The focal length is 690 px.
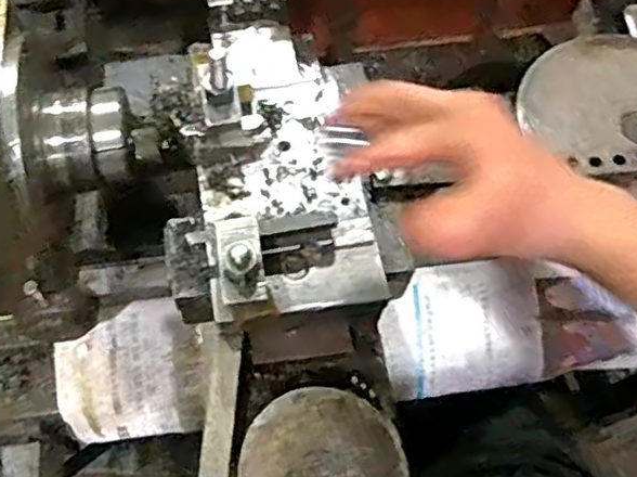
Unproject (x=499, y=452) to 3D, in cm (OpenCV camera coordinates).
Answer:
(15.1, 18.1, 64.4)

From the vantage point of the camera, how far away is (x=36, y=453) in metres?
0.636

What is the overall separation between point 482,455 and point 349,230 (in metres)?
0.281

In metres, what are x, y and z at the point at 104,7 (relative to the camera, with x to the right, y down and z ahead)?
(-0.420, -0.454, 1.265)

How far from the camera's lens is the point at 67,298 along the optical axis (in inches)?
20.17

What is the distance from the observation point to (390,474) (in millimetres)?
439

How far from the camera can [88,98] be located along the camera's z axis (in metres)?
0.439

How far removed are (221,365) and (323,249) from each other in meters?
0.100

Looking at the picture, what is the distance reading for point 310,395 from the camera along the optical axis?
0.453 meters

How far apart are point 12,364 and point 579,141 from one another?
0.530m

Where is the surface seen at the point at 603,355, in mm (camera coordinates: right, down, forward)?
(246, 99, 664)

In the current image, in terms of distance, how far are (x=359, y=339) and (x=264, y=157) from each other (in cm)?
14.2

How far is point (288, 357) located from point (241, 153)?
144 mm

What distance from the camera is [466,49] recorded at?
78.6 centimetres

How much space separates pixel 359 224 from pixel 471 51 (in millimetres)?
403

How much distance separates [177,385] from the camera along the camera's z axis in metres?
0.613

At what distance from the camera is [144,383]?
0.610m

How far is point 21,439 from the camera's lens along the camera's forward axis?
631 mm
